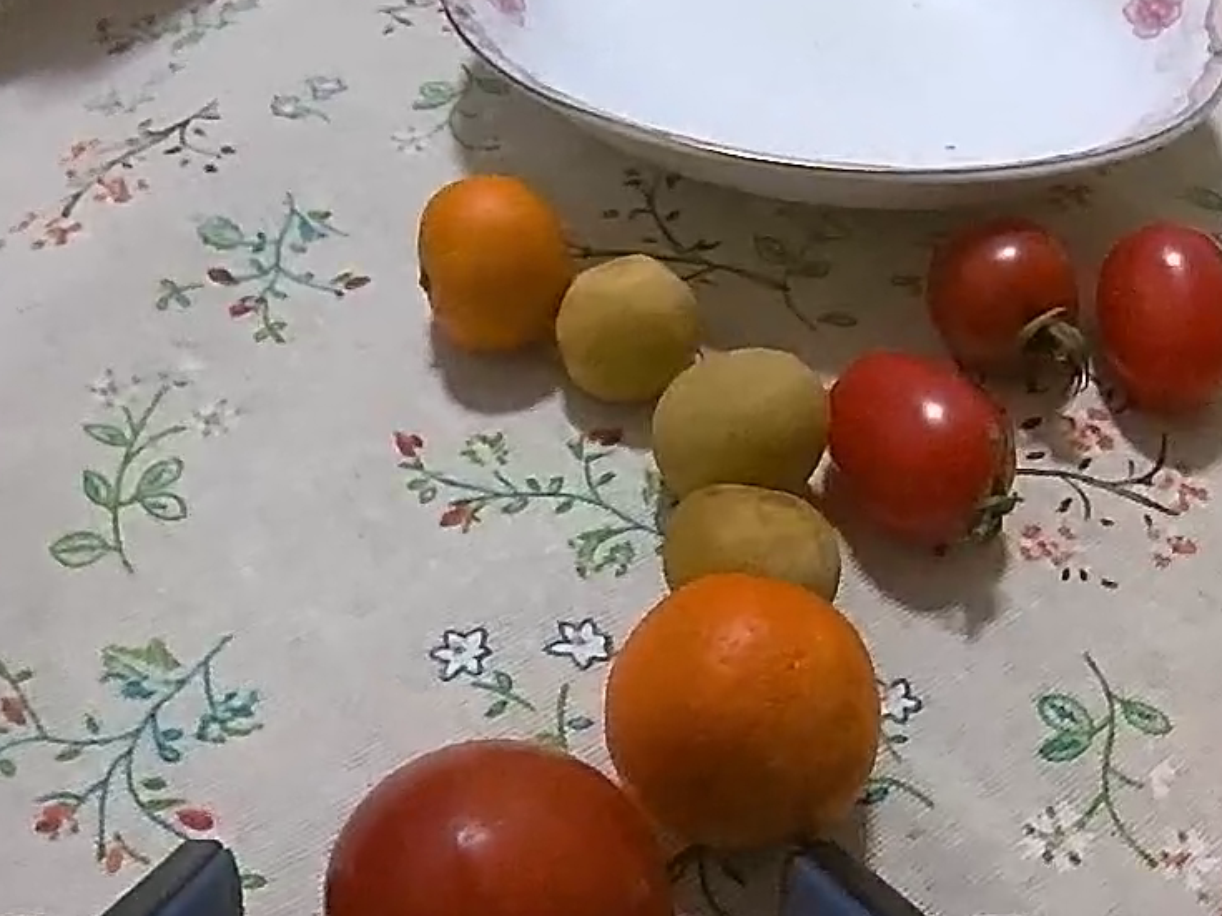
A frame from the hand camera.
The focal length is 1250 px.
Question: If this photo were rotated 90 degrees counterclockwise, would the large tomato near (501, 891) be above or below the small orange near (740, 690)?
Answer: below

Question: Imagine walking toward the camera from a point far beyond both objects along its line of sight. Which would you reach second, the tangerine near (491, 246) or the large tomato near (501, 891)?
Answer: the large tomato

Question: Viewed from the camera, which direction does the small orange near (740, 690) move if it trades places with the tangerine near (491, 246): left or right?
Answer: left

